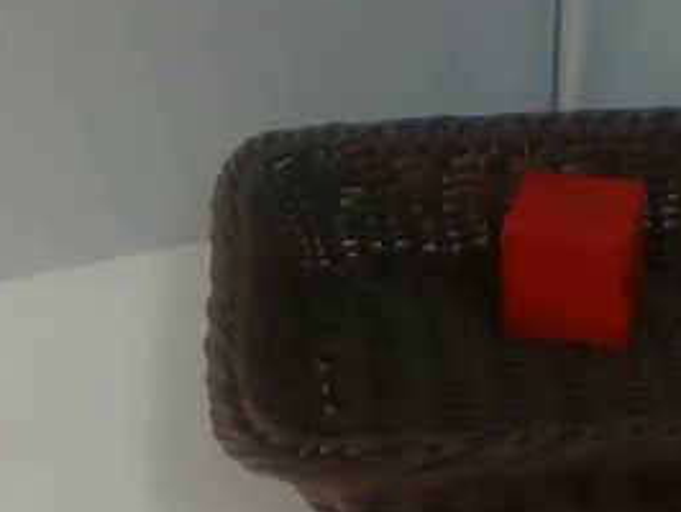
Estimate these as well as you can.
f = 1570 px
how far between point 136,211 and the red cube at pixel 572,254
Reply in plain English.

7.8 inches or so.

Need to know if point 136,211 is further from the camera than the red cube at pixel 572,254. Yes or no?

Yes

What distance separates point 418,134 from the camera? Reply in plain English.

Roughly 25.3 inches from the viewpoint.

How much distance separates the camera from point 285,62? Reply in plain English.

It's roughly 25.8 inches from the lens.

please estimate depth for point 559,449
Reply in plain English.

Approximately 19.7 inches.

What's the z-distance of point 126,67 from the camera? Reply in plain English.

It's about 25.2 inches away.

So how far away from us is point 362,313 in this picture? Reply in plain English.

Somewhere near 25.1 inches.

